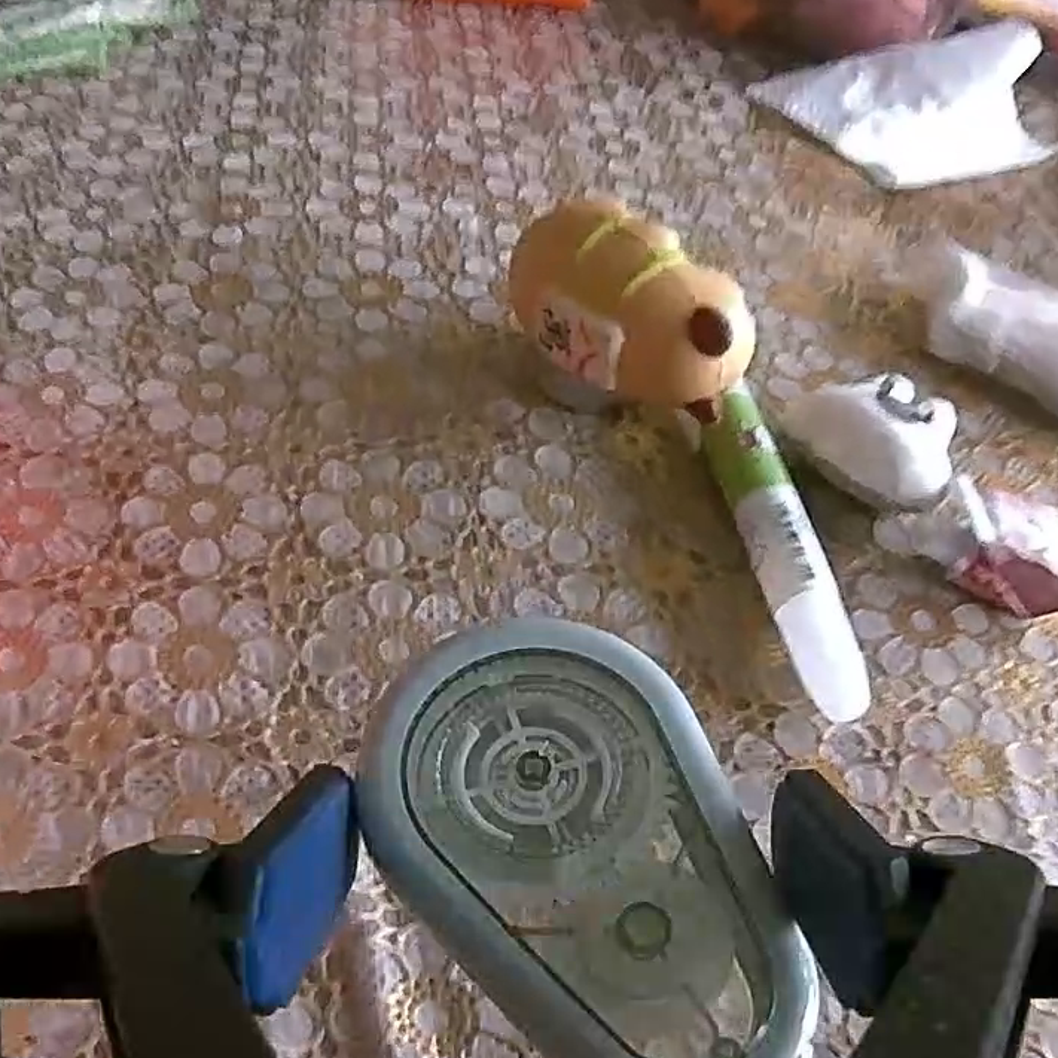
(1) Would a line sliding down from the top of the photo reach the tan capybara toy @ (621,314) before the grey-white oval gadget @ (546,798)?
Solution: Yes
(2) Someone ordered these by distance from the lens, farthest first: the tan capybara toy @ (621,314), then the grey-white oval gadget @ (546,798). Is that wrong or correct?
Solution: Correct
